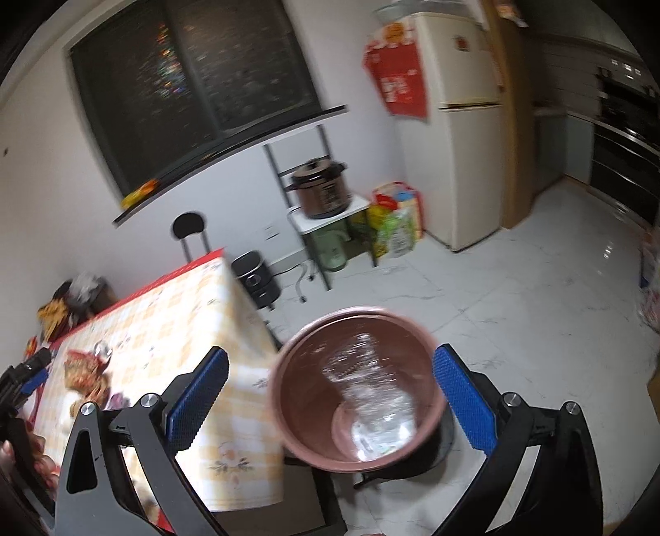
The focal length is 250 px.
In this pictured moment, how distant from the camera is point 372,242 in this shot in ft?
4.744

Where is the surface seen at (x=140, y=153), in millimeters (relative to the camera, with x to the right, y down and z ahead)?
(-1139, -727, 1086)

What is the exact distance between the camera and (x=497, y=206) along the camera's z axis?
1.303 meters

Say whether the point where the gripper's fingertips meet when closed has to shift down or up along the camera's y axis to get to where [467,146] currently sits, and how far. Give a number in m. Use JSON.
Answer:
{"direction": "up", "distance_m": 0.673}

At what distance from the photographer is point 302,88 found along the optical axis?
128.0cm

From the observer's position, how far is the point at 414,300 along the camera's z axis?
1.259 meters

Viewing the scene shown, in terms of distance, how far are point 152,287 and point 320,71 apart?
4.590 ft

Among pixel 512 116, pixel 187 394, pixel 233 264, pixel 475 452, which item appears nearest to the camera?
pixel 187 394

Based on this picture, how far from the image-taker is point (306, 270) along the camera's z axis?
5.586 feet

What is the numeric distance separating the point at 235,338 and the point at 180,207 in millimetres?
1221

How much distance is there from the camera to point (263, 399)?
355 millimetres

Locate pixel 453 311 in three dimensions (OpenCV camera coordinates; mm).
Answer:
(609, 183, 1128)

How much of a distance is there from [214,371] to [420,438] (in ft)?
0.850

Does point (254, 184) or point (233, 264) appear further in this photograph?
point (233, 264)

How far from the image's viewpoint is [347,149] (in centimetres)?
145.3

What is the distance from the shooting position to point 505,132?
1016 millimetres

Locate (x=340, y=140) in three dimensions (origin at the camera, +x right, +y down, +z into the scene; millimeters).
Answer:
(75, -823, 1412)

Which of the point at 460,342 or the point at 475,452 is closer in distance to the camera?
the point at 475,452

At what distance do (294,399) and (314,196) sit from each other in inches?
38.85

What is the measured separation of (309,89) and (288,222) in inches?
35.27

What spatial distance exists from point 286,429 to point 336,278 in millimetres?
1290

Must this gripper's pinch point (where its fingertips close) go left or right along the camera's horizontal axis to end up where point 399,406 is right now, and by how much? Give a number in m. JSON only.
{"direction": "right", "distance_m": 0.119}

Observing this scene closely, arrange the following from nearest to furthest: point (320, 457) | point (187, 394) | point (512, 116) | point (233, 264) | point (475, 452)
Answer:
1. point (187, 394)
2. point (320, 457)
3. point (475, 452)
4. point (512, 116)
5. point (233, 264)

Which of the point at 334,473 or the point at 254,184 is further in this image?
the point at 254,184

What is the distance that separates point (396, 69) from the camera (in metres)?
0.968

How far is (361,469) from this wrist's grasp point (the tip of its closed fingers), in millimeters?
215

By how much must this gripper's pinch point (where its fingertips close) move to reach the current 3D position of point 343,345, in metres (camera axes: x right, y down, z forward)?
(0.024, 0.086, 0.298)
